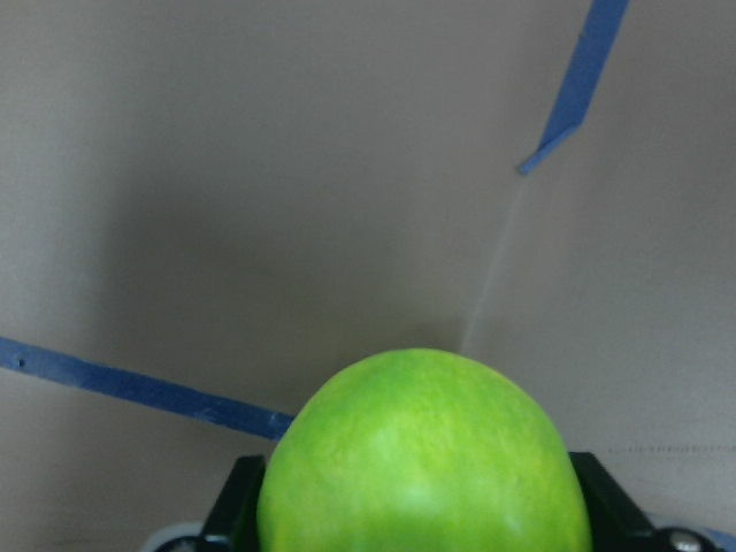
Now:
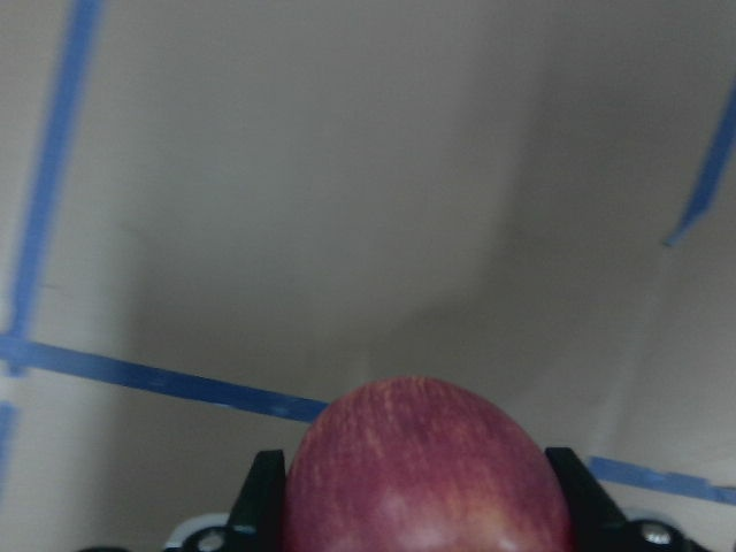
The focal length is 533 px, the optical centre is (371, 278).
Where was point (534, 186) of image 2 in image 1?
[336, 82]
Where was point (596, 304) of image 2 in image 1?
[424, 249]
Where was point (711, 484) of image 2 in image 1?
hidden
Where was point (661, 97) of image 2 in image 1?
out of view
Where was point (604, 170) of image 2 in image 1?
[434, 64]
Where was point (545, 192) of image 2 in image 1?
[352, 91]
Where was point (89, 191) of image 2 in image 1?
out of view
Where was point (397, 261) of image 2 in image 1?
[152, 174]
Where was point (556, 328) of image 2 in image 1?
[369, 278]
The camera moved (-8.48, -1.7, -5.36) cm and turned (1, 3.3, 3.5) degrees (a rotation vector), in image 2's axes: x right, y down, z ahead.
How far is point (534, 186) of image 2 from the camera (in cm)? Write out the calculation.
Match in image 1: (336, 82)
Lens distortion: small
Corrected for the turn = (336, 82) rotated by (-1, -3.3, -3.5) degrees = (294, 95)
Parallax in x = 294 - 534 = -240 px
Pixels from centre = 294 - 371 = -77 px
Depth = (focal length * move right - pixels from centre * move ahead) / parallax = (533 * (-8.48) - (-77) * (-5.36)) / (-240) = (-4519.84 - 412.72) / (-240) = -4932.56 / (-240) = 20.6 cm
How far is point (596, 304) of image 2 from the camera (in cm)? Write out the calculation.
Match in image 1: (424, 249)
Lens distortion: small
Corrected for the turn = (424, 249) rotated by (-1, -3.3, -3.5) degrees = (392, 256)
Parallax in x = 392 - 596 = -204 px
Pixels from centre = 392 - 371 = 21 px
Depth = (focal length * move right - pixels from centre * move ahead) / parallax = (533 * (-8.48) - 21 * (-5.36)) / (-204) = (-4519.84 - (-112.56)) / (-204) = -4407.28 / (-204) = 21.6 cm
